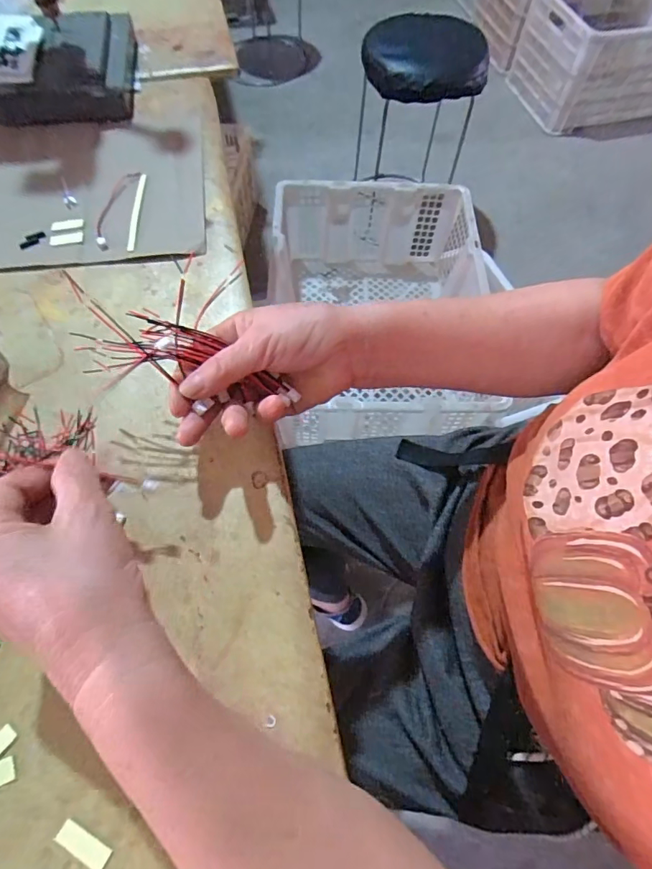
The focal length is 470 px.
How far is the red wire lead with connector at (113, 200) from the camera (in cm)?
42.4
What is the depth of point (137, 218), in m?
0.421
